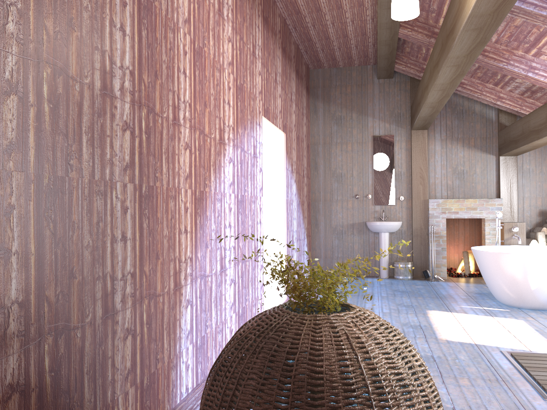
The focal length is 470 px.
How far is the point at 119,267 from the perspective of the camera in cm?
222

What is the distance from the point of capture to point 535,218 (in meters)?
7.61

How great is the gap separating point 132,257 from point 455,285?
5.85 m

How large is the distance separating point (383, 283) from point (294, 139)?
2599mm

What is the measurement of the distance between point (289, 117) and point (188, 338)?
160 inches

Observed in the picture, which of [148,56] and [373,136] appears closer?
[148,56]

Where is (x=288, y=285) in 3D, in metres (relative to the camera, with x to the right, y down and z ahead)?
(0.06, 0.31, 1.80)

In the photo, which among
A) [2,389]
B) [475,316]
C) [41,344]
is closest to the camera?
[2,389]

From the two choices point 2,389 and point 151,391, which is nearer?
point 2,389

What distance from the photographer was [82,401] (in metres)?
1.93

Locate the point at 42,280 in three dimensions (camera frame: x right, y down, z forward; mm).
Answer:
(-834, 271, 1709)

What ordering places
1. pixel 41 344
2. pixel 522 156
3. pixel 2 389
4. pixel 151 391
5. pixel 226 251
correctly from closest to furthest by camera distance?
pixel 2 389 → pixel 41 344 → pixel 151 391 → pixel 226 251 → pixel 522 156

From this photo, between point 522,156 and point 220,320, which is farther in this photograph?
point 522,156

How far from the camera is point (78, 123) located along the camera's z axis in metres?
1.93

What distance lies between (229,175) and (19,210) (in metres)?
2.35

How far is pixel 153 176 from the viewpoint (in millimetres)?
2560

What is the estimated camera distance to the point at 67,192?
1853 mm

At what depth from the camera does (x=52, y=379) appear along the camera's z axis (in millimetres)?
1754

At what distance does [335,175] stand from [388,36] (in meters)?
2.76

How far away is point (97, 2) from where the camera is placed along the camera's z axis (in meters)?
2.07

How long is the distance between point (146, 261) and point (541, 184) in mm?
7162

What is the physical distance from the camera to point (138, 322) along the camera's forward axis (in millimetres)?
2382

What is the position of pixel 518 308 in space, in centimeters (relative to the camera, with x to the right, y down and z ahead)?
(278, 118, 538)
